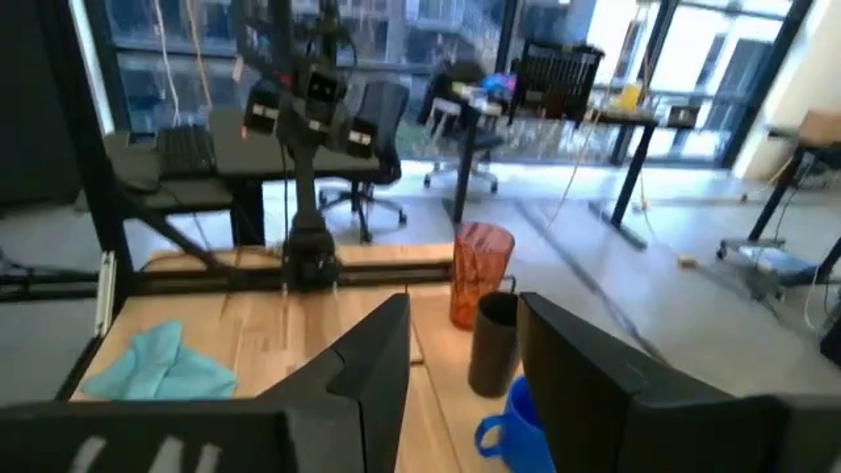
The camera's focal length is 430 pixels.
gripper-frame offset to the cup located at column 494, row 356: 69 mm to the right, 265 mm down and 346 mm forward.
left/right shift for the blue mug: 84 mm to the right.
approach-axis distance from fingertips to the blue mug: 246 mm.
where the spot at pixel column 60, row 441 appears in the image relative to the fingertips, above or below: Below.
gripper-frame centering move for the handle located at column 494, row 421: 60 mm to the right and 296 mm down.
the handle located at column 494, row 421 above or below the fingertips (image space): Below.
